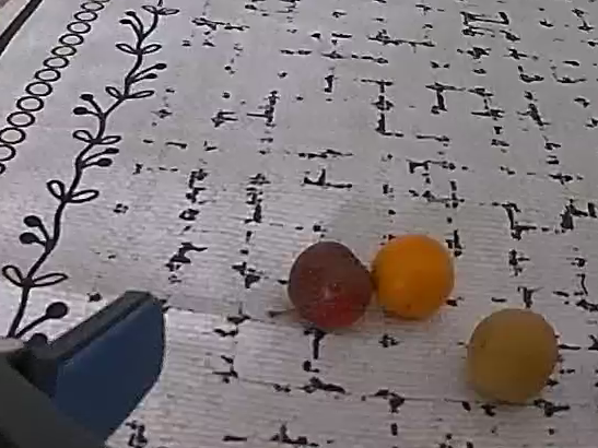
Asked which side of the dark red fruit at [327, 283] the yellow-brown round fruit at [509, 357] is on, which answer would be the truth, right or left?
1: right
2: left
1
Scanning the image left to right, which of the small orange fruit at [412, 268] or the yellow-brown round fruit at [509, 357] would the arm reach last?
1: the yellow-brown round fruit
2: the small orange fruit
1
